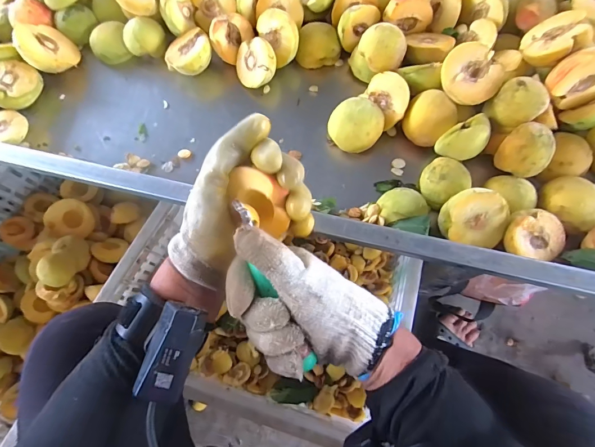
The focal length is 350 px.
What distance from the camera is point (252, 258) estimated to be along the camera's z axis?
0.259 meters

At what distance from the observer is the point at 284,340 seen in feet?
0.838

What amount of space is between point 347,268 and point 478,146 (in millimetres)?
303

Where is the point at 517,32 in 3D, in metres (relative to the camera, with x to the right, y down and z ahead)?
(0.280, -0.242, 0.443)

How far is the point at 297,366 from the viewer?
0.255 metres

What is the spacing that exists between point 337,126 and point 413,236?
0.162 m

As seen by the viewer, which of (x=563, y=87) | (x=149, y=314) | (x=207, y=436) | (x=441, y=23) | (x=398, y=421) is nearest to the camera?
(x=398, y=421)

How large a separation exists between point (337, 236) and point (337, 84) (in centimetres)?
23.9

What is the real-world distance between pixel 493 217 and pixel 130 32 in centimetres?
51.0

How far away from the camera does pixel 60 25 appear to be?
492 mm

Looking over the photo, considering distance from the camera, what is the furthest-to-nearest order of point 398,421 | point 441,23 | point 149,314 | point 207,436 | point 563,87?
1. point 207,436
2. point 441,23
3. point 563,87
4. point 149,314
5. point 398,421

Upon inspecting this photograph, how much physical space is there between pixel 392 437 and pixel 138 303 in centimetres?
22.2

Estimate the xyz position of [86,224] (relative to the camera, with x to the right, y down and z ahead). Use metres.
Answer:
(-0.411, 0.003, 0.679)

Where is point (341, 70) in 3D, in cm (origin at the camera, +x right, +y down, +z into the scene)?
(6.0, -21.1, 48.2)

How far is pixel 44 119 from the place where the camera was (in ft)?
1.589

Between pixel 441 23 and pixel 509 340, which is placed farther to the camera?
pixel 509 340

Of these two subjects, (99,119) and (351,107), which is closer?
(351,107)

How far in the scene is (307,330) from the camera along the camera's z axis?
0.256m

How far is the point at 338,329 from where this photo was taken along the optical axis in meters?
0.255

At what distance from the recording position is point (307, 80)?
47.9 cm

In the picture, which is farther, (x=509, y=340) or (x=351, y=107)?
(x=509, y=340)

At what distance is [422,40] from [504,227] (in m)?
0.259

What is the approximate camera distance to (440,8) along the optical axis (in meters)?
0.455
